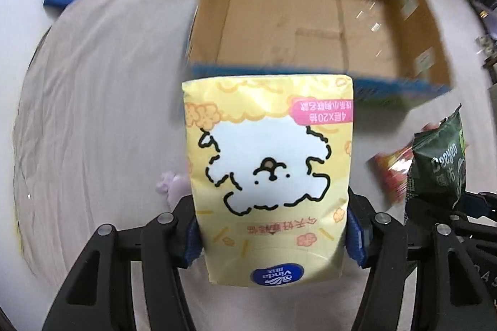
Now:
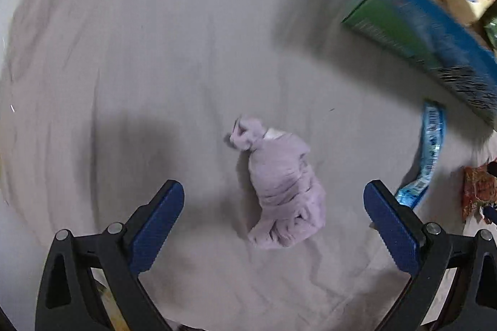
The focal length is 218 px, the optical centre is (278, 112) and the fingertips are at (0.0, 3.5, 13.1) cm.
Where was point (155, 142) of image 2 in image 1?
[123, 199]
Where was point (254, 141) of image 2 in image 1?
[167, 184]
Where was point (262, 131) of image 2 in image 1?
[172, 177]
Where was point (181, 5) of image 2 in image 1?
[119, 109]
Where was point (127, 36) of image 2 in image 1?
[94, 135]
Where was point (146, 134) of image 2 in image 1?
[117, 195]
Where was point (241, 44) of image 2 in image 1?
[153, 128]
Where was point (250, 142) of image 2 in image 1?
[166, 185]
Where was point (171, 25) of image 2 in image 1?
[117, 123]
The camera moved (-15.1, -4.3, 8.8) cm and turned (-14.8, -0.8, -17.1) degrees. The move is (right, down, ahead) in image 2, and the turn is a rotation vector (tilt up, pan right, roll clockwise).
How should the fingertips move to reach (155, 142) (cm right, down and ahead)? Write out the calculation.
Match in image 1: (123, 199)
Lens distortion: too large to triangulate
Depth by eye ≈ 21.9 cm
Right of the camera ≈ -14.1 cm
Down from the camera ≈ 3.4 cm
From the fingertips = (right, down, depth) − fingertips = (-14.1, 3.4, 21.9) − (0.0, 3.5, 13.1) = (-14.1, -0.1, 8.8) cm
Between the fingers? no
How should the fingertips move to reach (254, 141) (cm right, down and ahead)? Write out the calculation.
Match in image 1: (167, 184)
Lens distortion: too large to triangulate
Depth by eye ≈ 22.0 cm
Right of the camera = (x − centre x) × depth / focal length = (254 − 278) × 22.0 / 218 = -2.4 cm
Down from the camera = (y − centre y) × depth / focal length = (141 − 112) × 22.0 / 218 = 2.9 cm
From the fingertips = (right, down, depth) − fingertips = (-2.4, 2.9, 22.0) − (0.0, 3.5, 13.1) = (-2.4, -0.6, 8.9) cm
Between the fingers? no
